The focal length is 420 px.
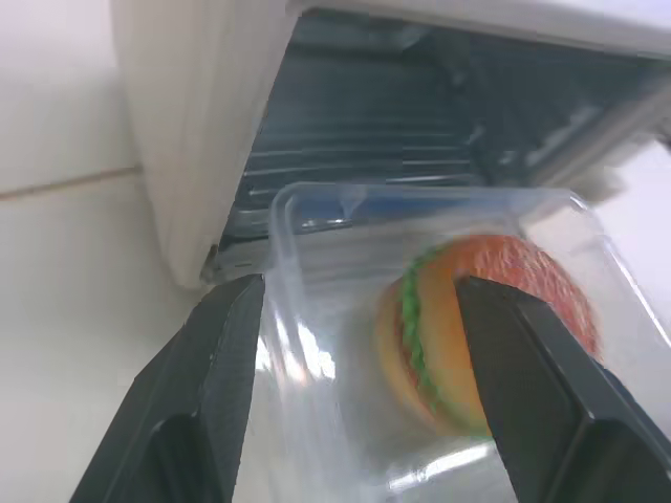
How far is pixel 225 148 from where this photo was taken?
130mm

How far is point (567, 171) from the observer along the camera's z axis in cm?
29.1

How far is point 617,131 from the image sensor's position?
0.26m

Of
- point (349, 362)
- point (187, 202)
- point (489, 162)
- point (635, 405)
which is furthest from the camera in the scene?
point (489, 162)

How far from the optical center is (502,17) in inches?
4.43

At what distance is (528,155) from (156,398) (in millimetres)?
317

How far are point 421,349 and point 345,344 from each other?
0.185 feet

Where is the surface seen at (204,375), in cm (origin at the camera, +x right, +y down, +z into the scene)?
(-2.0, 1.9, 6.3)

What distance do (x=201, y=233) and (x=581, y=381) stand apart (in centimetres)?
14.8

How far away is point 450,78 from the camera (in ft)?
1.08

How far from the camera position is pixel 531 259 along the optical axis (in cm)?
20.0

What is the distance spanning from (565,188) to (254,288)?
288 millimetres

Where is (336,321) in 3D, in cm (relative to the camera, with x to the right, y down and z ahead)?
(0.0, 3.9, 23.4)

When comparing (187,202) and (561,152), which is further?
(561,152)

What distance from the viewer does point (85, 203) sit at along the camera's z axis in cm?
23.4

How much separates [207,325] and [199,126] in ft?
0.25

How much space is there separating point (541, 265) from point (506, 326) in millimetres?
141

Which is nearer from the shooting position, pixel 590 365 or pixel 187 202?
pixel 590 365

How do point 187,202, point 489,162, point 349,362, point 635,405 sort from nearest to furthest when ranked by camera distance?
point 635,405
point 187,202
point 349,362
point 489,162

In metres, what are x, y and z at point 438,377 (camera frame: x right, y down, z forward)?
(0.045, 0.054, 0.179)

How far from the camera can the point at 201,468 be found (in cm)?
6.3

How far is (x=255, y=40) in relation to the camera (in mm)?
100
